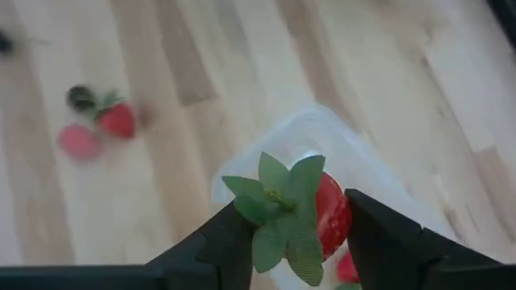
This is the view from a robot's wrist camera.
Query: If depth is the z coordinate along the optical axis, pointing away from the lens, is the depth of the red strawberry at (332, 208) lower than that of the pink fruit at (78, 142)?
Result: yes
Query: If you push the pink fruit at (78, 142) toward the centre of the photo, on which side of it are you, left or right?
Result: left
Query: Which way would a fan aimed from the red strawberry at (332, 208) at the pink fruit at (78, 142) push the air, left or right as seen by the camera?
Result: left
